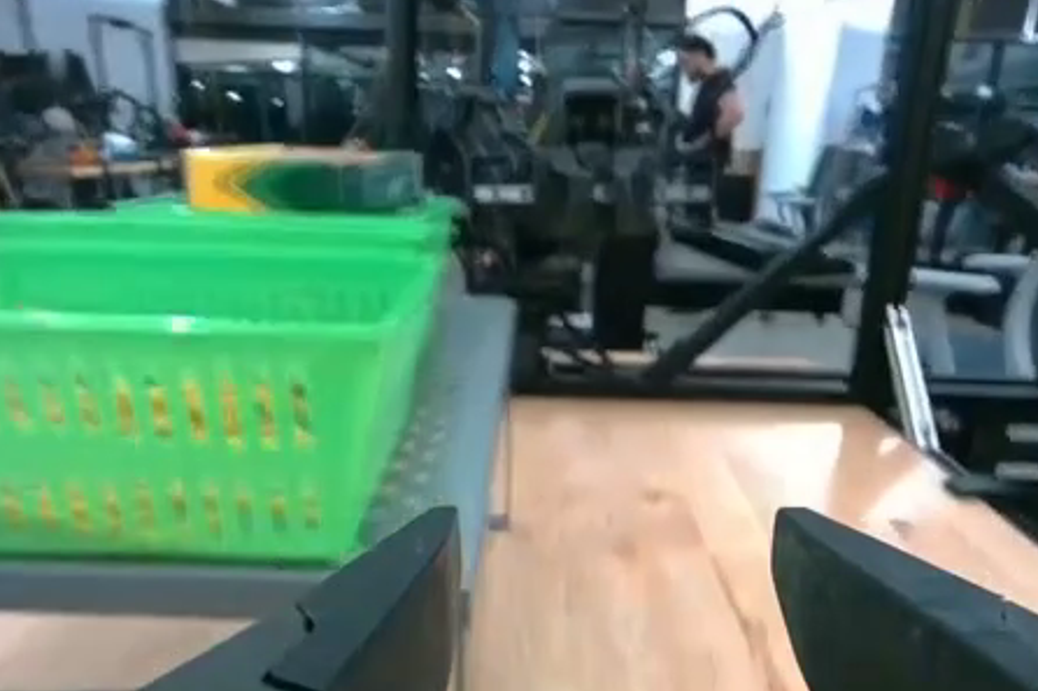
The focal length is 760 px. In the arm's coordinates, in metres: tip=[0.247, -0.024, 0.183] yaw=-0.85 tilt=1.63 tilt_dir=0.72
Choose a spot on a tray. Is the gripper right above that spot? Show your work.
Tray: pixel (129, 417)
Going straight down, the gripper lands: below the picture
Offset right in the picture ≈ -0.096 m
Offset up in the picture ≈ 0.044 m
Picture right, in the arm's axes = (cos(yaw), sin(yaw)) = (cos(-0.85), sin(-0.85)) = (0.660, -0.751)
Picture up, in the arm's axes = (-sin(yaw), cos(yaw)) = (0.751, 0.660)
Move = offset right × picture right + offset up × picture up = -0.096 × (0.660, -0.751) + 0.044 × (0.751, 0.660) = (-0.030, 0.101) m
Goal = tip + move = (0.247, -0.024) + (-0.030, 0.101) = (0.217, 0.077) m
Length of the move = √((-0.030)² + 0.101²) = 0.105 m
Lined up (within 0.02 m)? 0.105 ≥ 0.02, so no
